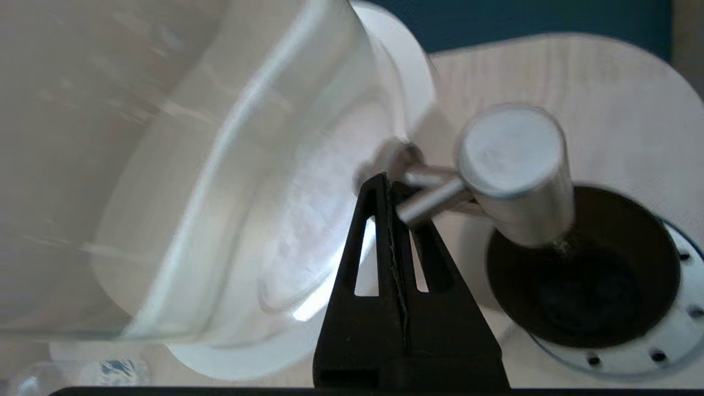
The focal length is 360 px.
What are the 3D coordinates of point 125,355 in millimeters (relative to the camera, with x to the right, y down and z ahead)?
(-397, 269, 617)

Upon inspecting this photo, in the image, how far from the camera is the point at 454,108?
1.408 feet

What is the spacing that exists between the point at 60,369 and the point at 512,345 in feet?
1.956

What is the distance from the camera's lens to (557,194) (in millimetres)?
85

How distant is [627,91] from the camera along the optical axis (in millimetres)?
320

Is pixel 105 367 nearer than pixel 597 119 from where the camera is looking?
No

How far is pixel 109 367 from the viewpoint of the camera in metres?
0.537

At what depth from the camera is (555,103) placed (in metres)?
0.356

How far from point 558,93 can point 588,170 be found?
0.087 metres

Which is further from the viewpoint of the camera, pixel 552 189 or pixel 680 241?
pixel 680 241

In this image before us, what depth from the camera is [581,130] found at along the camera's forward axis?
33.5 centimetres

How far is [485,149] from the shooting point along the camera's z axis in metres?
0.087

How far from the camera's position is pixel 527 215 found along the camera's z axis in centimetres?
8.8

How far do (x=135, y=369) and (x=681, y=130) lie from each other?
747 mm

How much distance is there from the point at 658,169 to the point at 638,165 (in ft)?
0.045

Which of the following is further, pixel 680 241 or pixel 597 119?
pixel 597 119

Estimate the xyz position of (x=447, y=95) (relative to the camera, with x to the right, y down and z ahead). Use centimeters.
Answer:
(11.6, -13.0, 43.8)
